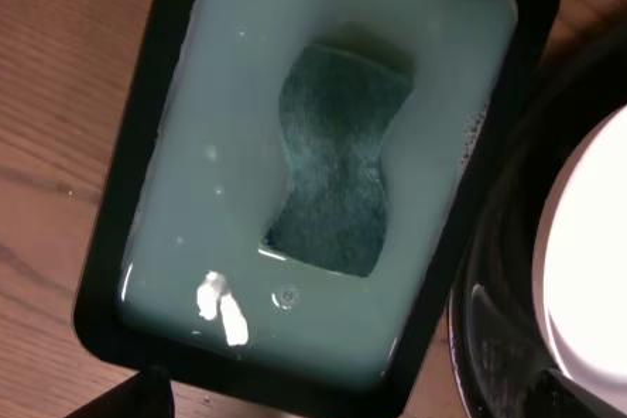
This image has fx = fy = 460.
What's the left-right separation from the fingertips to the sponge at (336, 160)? left 0.8 centimetres
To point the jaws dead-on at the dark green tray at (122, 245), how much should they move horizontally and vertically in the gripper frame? left 13.4 centimetres, down 5.3 centimetres
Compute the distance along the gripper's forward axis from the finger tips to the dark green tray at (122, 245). 16.5 centimetres
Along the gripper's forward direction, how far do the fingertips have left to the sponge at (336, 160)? 16.7 centimetres
